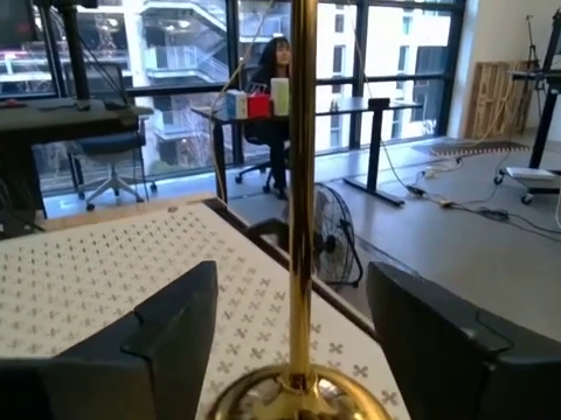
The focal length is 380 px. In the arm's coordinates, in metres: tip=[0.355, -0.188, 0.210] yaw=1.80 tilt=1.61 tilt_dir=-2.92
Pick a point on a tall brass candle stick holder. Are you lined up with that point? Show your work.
Tall brass candle stick holder: at (298, 390)
Where the gripper would land if lowered vertically: (300, 274)
Gap right in the image: about 0.000 m
Gap up in the image: about -0.002 m
Image right, in the arm's axes = (cos(yaw), sin(yaw)) = (cos(1.80), sin(1.80)) = (-0.227, 0.974)
Image up, in the arm's axes = (-sin(yaw), cos(yaw)) = (-0.974, -0.227)
Move = gap right * image right + gap up * image up = 0.000 * (-0.227, 0.974) + (-0.002) * (-0.974, -0.227) = (0.002, 0.000) m
Goal = tip + move = (0.355, -0.188) + (0.002, 0.000) = (0.357, -0.188) m
Length of the move = sqrt(0.002^2 + 0.000^2) = 0.002 m
Lined up (within 0.02 m)? 0.002 < 0.02, so yes
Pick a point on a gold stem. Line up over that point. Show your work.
Gold stem: at (300, 291)
Where the gripper would land if lowered vertically: (300, 274)
Gap right in the image: about -0.001 m
Gap up in the image: about -0.004 m
Image right, in the arm's axes = (cos(yaw), sin(yaw)) = (cos(1.80), sin(1.80)) = (-0.227, 0.974)
Image up, in the arm's axes = (-sin(yaw), cos(yaw)) = (-0.974, -0.227)
Move = gap right * image right + gap up * image up = -0.001 * (-0.227, 0.974) + (-0.004) * (-0.974, -0.227) = (0.004, 0.000) m
Goal = tip + move = (0.355, -0.188) + (0.004, 0.000) = (0.359, -0.188) m
Length of the move = sqrt(0.004^2 + 0.000^2) = 0.004 m
Already lined up (within 0.02 m)? 0.004 < 0.02, so yes
